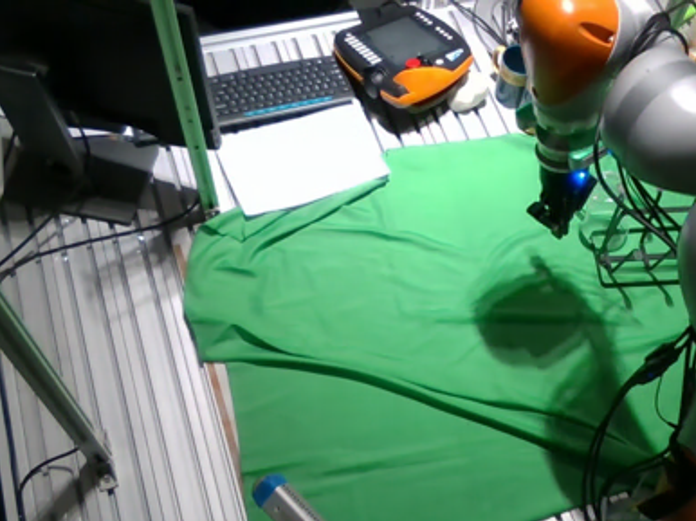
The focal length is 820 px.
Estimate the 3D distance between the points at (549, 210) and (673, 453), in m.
0.475
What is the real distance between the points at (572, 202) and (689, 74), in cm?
41.3
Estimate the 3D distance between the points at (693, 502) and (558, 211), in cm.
51.6
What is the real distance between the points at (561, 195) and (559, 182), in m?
0.046
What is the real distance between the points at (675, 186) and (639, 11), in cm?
26.6
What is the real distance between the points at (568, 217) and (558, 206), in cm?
5.8
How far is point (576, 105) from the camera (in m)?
1.072
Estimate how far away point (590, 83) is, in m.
1.040
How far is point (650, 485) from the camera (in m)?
1.006
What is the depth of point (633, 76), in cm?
90.2
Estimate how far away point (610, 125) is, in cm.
92.5
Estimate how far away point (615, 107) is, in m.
0.912
